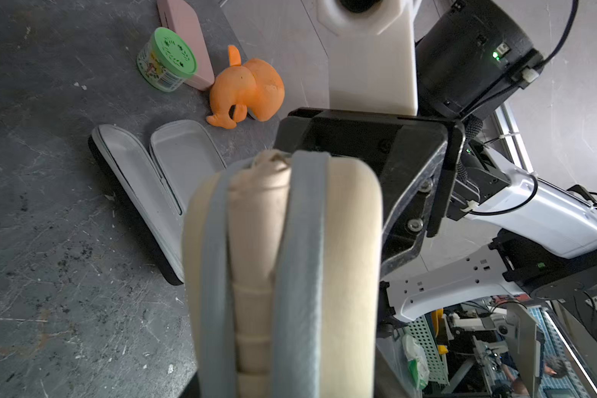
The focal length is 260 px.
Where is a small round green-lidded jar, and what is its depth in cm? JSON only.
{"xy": [166, 58], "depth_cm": 35.1}
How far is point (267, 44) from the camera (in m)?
0.719
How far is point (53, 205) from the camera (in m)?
0.235
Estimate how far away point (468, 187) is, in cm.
21.3
